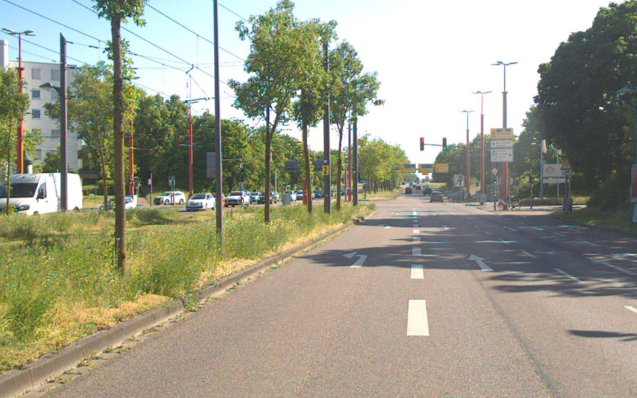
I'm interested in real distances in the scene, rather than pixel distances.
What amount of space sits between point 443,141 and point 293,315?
210 ft

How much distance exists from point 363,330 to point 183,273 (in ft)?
9.23

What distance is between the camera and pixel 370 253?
20467 mm

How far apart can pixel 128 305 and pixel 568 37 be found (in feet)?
156

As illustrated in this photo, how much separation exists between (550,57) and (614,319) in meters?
43.5

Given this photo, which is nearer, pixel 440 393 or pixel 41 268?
pixel 440 393

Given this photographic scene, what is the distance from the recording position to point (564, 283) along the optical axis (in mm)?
13935

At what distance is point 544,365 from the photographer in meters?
7.38

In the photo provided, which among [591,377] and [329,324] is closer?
[591,377]

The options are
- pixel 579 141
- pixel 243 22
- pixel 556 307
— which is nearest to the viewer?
pixel 556 307

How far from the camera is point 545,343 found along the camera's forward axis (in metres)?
8.39

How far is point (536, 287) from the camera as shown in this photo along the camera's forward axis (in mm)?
13489

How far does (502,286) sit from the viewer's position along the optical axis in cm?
1357

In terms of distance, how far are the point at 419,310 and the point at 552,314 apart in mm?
1740

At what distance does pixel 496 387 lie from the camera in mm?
6517

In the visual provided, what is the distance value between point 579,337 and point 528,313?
1840 mm

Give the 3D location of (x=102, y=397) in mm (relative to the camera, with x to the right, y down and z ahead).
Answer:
(-1614, 1418, 6198)

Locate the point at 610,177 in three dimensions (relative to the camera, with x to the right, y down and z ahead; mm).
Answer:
(21365, -1454, 58213)

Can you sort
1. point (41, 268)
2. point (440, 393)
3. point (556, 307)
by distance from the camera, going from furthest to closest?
point (556, 307) > point (41, 268) > point (440, 393)

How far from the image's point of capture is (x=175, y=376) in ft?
22.5

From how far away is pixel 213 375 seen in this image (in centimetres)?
687

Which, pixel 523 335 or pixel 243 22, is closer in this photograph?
pixel 523 335

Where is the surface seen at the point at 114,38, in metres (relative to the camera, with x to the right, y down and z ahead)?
(-2.82, -2.12, 11.44)
